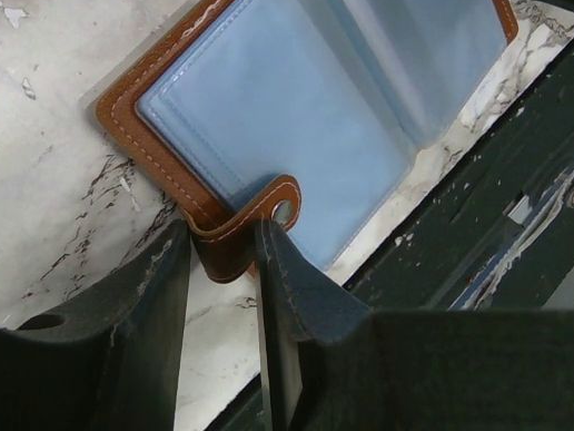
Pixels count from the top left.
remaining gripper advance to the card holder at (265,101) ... 0.031 m.
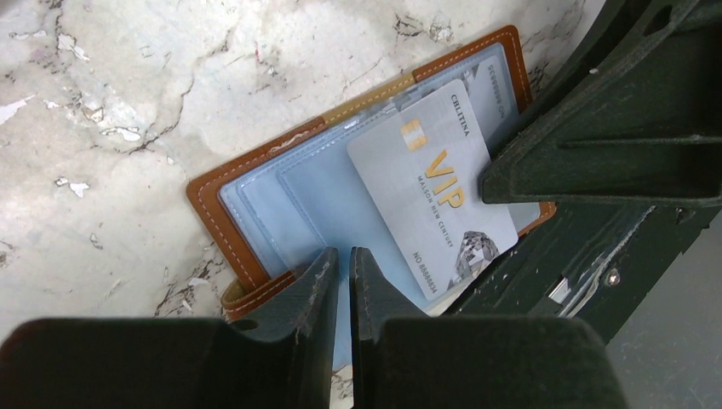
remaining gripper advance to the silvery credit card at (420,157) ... 0.036 m.
